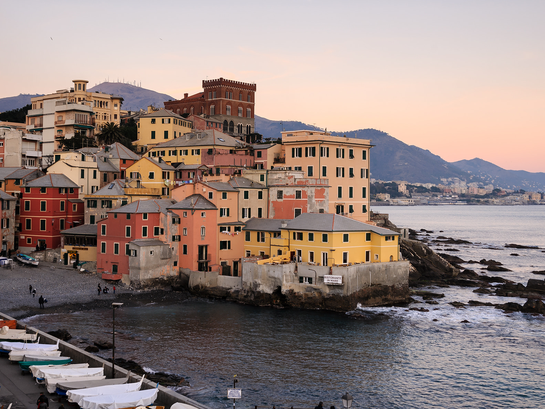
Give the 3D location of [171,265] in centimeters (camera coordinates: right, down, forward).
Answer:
(-1232, 745, 6330)

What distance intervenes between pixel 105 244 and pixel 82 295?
351 inches

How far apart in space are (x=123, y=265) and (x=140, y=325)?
15.7 meters

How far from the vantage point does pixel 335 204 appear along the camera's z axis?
74.5 metres

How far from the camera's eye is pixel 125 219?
62.8 meters

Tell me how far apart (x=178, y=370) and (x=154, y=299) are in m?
21.4

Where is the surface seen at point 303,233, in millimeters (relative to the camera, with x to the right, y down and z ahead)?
(3543, 3262, 58964)

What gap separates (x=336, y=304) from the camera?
5511 cm

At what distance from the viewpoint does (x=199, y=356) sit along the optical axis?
40972mm

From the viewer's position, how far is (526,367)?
41245 millimetres

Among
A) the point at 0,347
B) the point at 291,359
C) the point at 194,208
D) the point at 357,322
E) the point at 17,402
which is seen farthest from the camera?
the point at 194,208

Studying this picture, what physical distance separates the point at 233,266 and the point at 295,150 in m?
21.2

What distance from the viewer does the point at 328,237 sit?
5637 centimetres

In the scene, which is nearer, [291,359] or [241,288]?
[291,359]

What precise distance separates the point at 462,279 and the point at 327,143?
29196mm

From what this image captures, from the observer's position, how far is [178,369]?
37922 millimetres

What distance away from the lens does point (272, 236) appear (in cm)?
6325

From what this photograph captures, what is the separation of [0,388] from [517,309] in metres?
52.9

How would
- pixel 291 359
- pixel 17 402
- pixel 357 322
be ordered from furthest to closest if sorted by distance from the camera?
pixel 357 322 > pixel 291 359 > pixel 17 402

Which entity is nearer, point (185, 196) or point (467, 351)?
point (467, 351)

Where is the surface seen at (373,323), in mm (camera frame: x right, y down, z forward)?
(9954, 11789, 51049)

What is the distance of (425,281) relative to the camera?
76.5m

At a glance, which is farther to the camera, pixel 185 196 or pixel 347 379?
pixel 185 196
